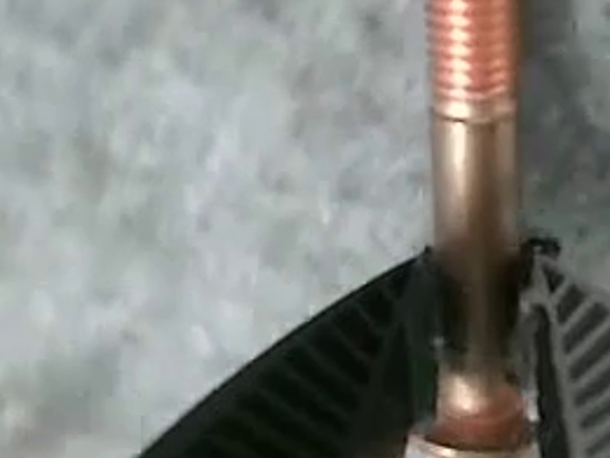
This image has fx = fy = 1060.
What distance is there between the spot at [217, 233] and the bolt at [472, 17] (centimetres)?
The distance is about 4.5 centimetres.
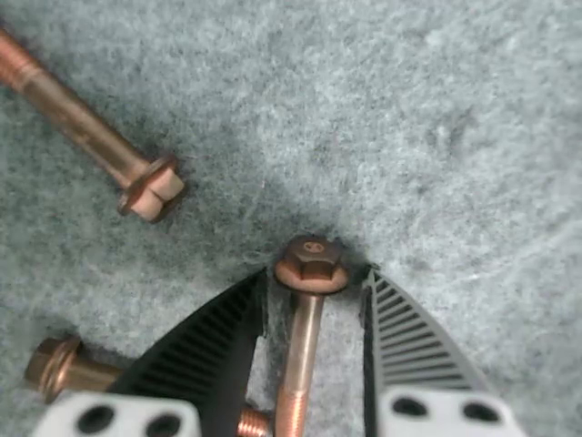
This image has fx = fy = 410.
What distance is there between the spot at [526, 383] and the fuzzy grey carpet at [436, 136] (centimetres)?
The distance is about 7.4 centimetres.
